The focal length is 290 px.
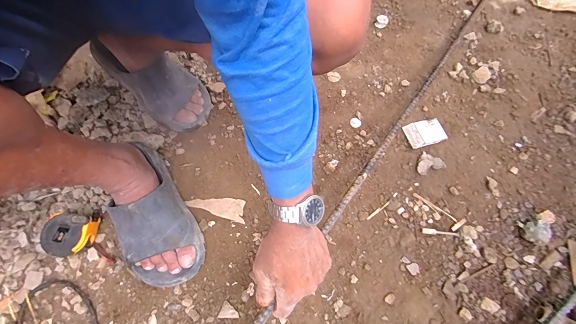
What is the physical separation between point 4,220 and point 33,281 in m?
0.142

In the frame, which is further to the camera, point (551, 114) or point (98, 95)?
point (98, 95)

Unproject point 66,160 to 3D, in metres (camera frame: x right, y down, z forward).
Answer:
(-0.253, -0.002, 0.334)

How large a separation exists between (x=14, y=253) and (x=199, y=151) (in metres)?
0.352

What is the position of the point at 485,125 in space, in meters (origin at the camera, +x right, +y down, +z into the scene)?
(0.384, -0.071, 0.550)

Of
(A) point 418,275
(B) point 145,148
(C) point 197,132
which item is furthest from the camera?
(C) point 197,132

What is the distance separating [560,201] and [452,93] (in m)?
0.268

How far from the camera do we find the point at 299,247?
336mm

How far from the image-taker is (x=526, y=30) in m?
0.667

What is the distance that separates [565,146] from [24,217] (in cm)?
100.7

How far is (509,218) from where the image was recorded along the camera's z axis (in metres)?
0.468

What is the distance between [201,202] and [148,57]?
0.881 feet

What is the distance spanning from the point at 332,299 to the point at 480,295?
0.724 feet

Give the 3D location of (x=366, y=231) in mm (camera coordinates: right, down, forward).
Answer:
(132, 118, 478)

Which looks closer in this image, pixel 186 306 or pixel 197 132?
pixel 186 306

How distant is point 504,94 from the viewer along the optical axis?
0.583 m

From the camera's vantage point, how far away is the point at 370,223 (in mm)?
484

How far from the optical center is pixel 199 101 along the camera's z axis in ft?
1.927

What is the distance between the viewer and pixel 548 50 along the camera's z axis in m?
0.634

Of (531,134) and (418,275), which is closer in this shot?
(418,275)

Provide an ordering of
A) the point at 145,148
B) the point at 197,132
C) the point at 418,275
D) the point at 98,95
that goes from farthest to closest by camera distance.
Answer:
1. the point at 98,95
2. the point at 197,132
3. the point at 145,148
4. the point at 418,275

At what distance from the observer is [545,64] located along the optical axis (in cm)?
62.2

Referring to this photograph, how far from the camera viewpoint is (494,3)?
70.9cm
